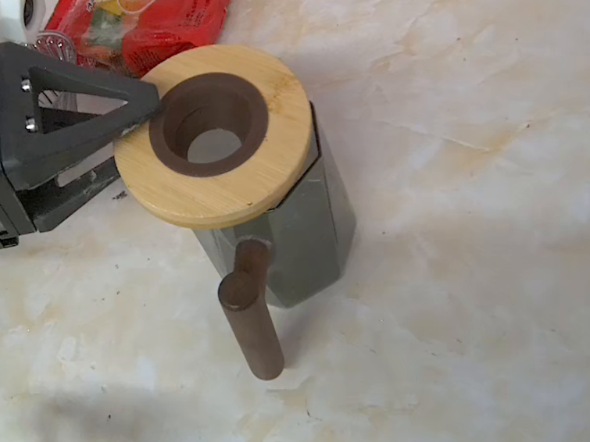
How much distance separates the camera from the point at (x=426, y=240), in mm? No need to be exact. Answer in a sentence. Answer: By my estimate, the point at (x=426, y=240) is 334 mm from the camera.
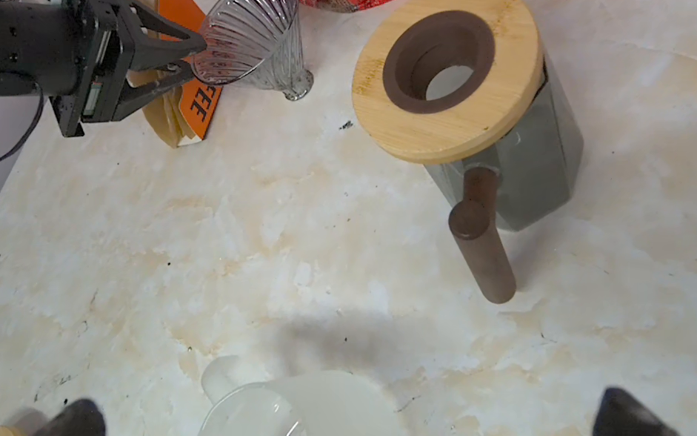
How much distance separates the camera from the point at (x=609, y=218), in mm? No need to be exact. Answer in a sentence. Answer: By my estimate, the point at (x=609, y=218) is 287 mm from the camera.
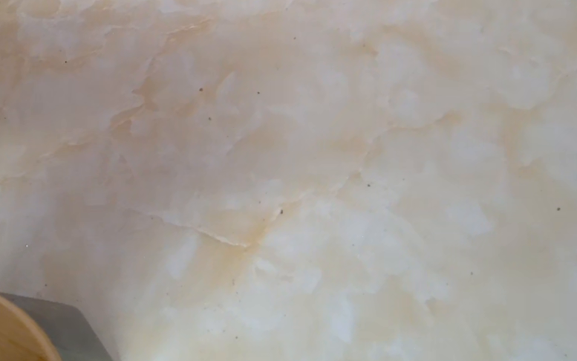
How much distance separates the camera from the point at (x=50, y=356), in mm? No need to be exact. Answer in a sentence. Answer: By my estimate, the point at (x=50, y=356) is 145 mm from the camera.
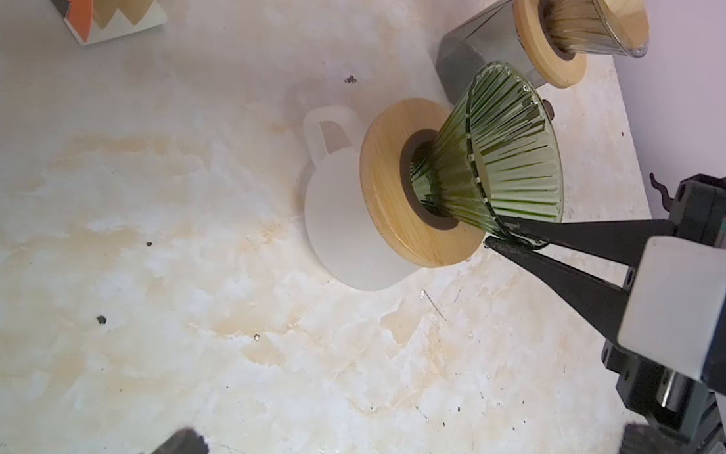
How much distance separates the camera from the point at (x=448, y=175), in mm? No need to be exact. Answer in a sentence. Answer: By my estimate, the point at (x=448, y=175) is 239 mm from the camera.
